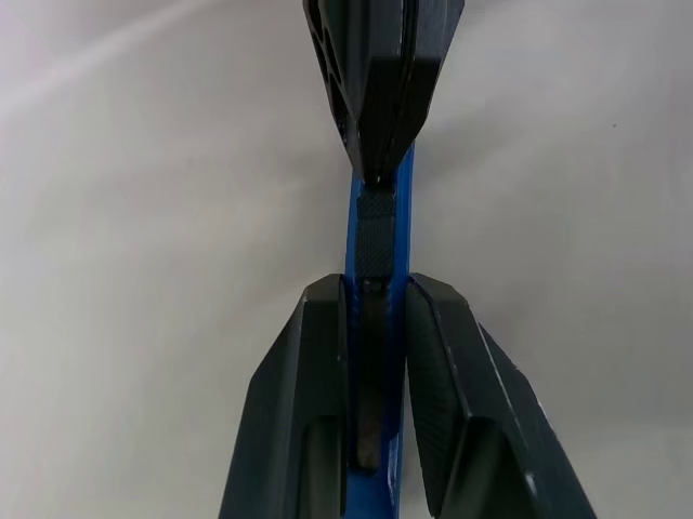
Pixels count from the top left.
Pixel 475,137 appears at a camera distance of 107 millimeters.
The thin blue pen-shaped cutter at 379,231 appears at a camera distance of 92 millimeters.
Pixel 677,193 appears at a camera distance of 99 millimeters.
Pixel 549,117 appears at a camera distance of 106 millimeters.
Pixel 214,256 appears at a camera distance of 116 millimeters.
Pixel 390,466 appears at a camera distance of 86 millimeters.
